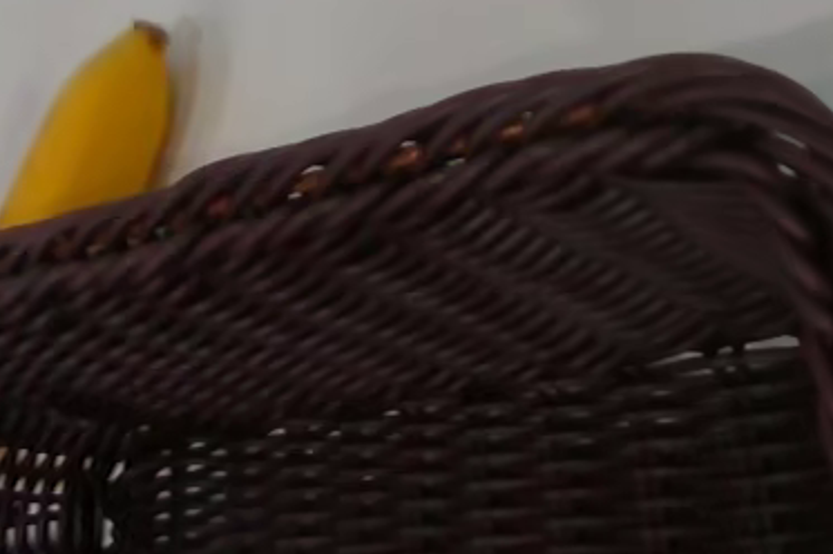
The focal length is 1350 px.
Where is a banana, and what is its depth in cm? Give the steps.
Position in the image: (94, 155)
Endpoints: (50, 114), (155, 169)
Apparent size = sqrt((155 - 50)^2 + (169 - 114)^2) = 119 px
Actual size ≈ 3.8 cm
Depth = focal length * actual size / apparent size = 1350 * 3.8 / 119 = 43.1 cm
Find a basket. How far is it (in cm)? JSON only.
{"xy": [554, 358], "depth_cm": 31.9}
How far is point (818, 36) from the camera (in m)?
0.34
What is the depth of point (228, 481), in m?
0.38
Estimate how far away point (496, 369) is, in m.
0.33
